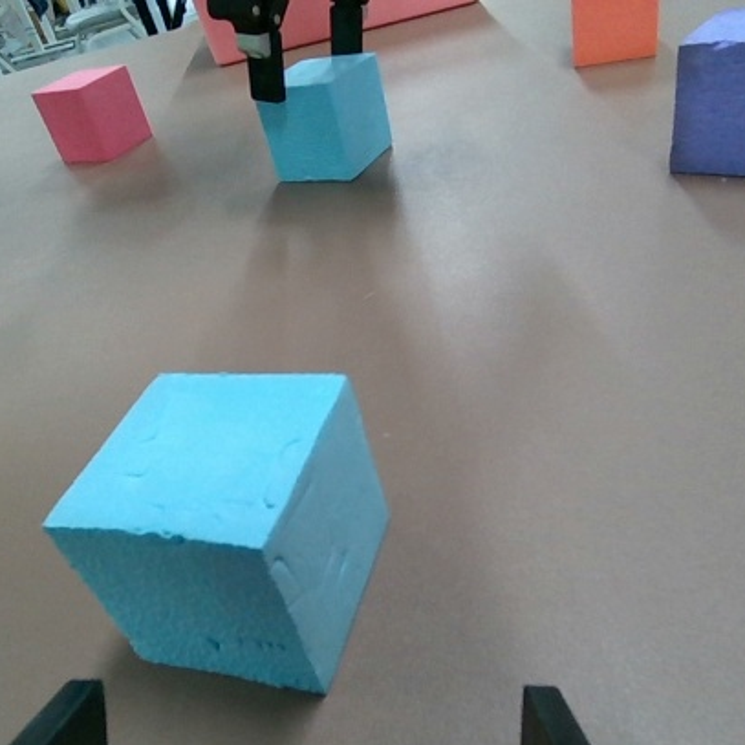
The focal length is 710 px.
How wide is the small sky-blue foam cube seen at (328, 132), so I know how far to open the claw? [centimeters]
About 8.2cm across.

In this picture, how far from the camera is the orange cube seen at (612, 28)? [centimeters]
Close to 51.2cm.

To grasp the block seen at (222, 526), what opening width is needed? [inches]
That'd be about 3.4in.

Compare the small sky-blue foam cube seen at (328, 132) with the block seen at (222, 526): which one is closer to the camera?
Pretty sure it's the block.

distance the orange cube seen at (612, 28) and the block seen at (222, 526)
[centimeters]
The distance is about 52.5cm.

